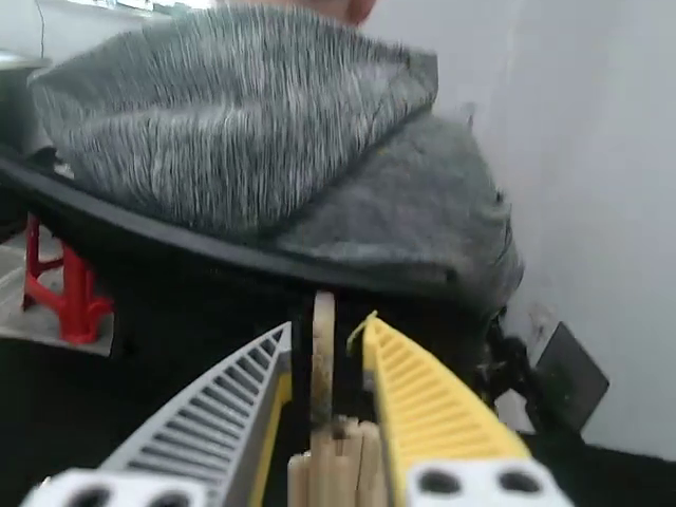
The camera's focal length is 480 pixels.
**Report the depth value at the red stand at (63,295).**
It's roughly 140.6 cm from the lens.

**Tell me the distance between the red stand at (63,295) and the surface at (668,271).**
Best guess: 157.1 cm.

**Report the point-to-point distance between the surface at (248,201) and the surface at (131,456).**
About 32.5 cm apart.

